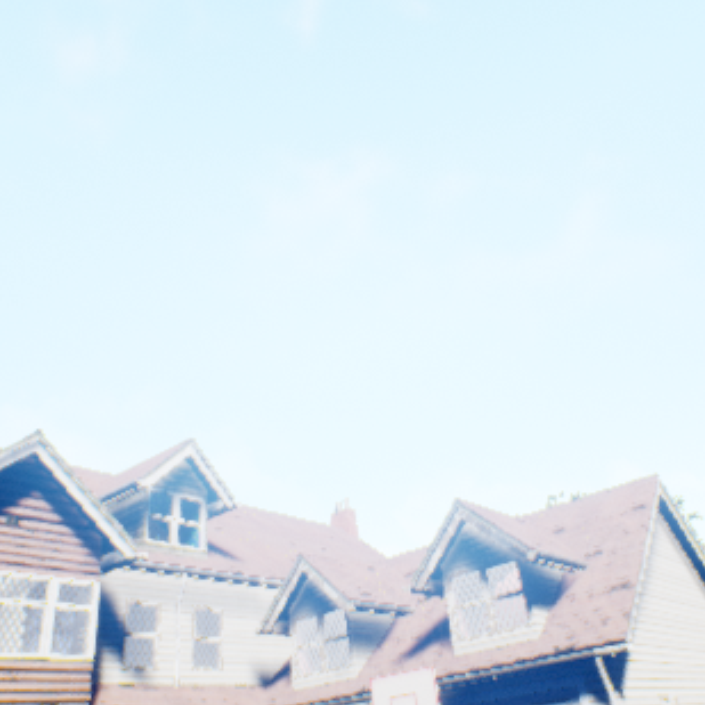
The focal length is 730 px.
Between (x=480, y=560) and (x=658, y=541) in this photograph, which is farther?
(x=658, y=541)

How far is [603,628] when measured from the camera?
46.3 ft

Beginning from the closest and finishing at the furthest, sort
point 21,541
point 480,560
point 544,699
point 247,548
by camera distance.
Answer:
point 544,699 < point 21,541 < point 480,560 < point 247,548

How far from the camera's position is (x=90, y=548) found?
16449 millimetres

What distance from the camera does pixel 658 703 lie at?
14.7 m

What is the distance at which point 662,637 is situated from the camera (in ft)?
53.6

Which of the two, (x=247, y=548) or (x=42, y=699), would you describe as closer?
(x=42, y=699)

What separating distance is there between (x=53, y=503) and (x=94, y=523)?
1009 mm

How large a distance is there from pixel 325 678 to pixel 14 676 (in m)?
7.30

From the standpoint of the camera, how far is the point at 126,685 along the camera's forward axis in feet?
55.8

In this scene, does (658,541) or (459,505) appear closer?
(459,505)

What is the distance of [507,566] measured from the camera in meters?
18.6

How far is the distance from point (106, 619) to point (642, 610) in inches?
482

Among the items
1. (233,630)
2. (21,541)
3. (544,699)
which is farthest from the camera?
(233,630)

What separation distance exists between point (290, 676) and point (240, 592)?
262cm

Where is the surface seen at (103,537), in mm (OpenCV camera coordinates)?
(-5547, 4135, 16751)

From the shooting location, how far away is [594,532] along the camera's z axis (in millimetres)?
18098

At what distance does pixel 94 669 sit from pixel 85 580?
224 cm

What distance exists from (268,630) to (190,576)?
2496 mm

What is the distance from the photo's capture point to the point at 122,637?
17.5 m

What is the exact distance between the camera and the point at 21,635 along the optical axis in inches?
723

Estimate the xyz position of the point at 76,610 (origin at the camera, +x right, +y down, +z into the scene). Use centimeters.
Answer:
(-620, 581, 1690)

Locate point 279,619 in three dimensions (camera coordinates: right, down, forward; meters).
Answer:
(-1.90, 7.12, 19.75)
